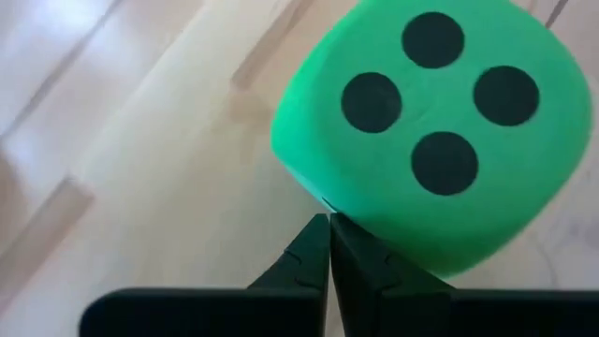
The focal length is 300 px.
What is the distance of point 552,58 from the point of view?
0.081 m

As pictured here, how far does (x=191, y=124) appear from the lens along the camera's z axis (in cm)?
17.1

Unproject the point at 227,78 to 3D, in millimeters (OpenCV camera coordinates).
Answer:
(-43, -54, 174)

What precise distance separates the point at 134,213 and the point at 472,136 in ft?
0.538

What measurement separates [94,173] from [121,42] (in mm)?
81

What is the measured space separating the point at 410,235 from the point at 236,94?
0.128 meters

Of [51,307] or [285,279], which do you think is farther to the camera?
[51,307]

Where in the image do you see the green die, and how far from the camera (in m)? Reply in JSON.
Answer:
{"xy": [430, 131], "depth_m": 0.082}

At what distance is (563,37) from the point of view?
6.52 inches

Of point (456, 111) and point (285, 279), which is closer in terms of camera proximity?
point (285, 279)

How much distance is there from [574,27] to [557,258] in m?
0.126

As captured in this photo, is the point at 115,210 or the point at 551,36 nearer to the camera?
the point at 551,36

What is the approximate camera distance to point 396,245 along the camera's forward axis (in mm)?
84

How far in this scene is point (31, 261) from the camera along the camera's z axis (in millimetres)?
164

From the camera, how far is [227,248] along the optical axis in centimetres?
15.8

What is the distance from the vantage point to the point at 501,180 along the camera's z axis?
0.079m

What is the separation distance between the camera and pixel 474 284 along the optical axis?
14.8 cm

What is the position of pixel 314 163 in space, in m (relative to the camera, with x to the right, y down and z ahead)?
(0.004, -0.002, 0.087)
